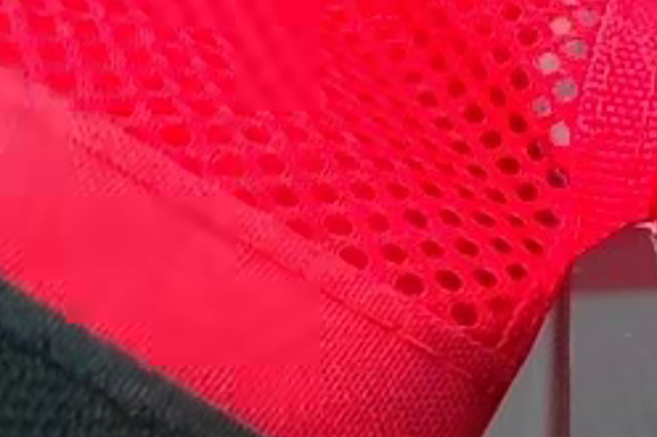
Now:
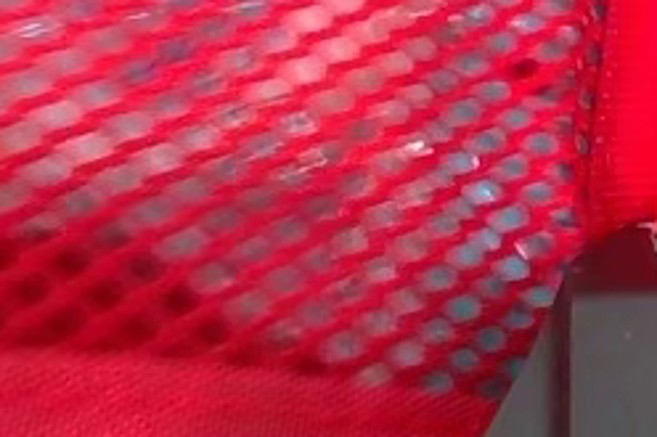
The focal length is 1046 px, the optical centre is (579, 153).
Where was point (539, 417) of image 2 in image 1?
on the gripper
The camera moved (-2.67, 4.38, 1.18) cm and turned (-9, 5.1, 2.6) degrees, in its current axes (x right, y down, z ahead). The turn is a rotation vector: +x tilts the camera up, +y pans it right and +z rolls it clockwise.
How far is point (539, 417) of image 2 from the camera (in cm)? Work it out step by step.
In image 1: it moves with the camera, so can't triangulate
Depth by eye: about 6.5 cm
